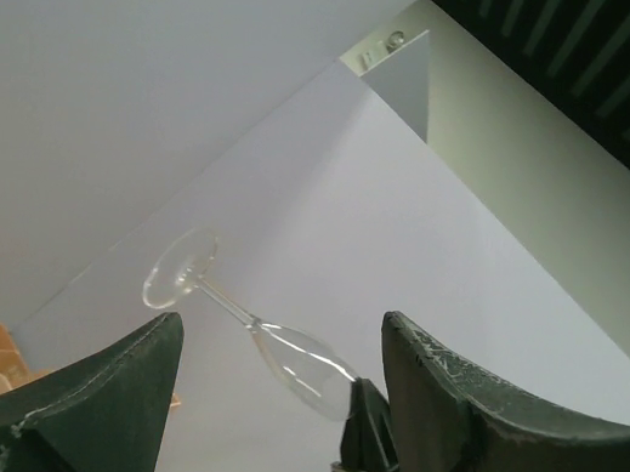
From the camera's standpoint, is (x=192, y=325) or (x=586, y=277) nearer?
(x=192, y=325)

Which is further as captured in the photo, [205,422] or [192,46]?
[205,422]

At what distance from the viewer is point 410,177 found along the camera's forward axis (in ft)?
3.123

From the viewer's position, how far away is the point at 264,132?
102.1 cm

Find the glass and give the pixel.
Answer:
(301,359)

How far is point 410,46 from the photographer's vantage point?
1.213 meters

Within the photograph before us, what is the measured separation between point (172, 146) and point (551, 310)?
76.4 centimetres

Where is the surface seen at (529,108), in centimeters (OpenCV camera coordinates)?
(105.8, -62.7, 233.6)

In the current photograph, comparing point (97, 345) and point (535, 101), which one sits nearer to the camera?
point (97, 345)

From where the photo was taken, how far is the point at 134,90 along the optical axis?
0.724 metres

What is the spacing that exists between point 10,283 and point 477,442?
99.3cm

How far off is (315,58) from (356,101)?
0.123 m

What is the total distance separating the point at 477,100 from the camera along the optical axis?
2.379m

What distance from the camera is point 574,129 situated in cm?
228.2

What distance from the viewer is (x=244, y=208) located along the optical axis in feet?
3.230

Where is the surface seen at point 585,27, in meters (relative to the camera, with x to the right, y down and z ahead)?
(1.078, -0.832, 1.889)

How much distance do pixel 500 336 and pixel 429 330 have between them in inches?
5.05

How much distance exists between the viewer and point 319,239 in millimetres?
947
